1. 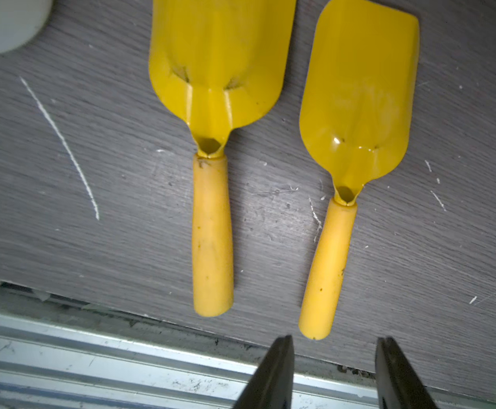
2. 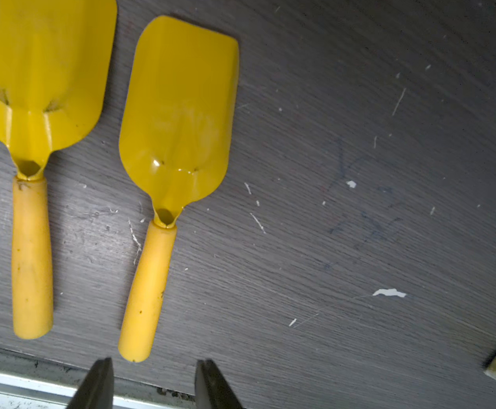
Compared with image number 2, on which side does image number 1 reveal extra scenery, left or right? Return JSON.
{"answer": "left"}
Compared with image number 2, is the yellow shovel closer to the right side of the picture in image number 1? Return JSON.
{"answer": "yes"}
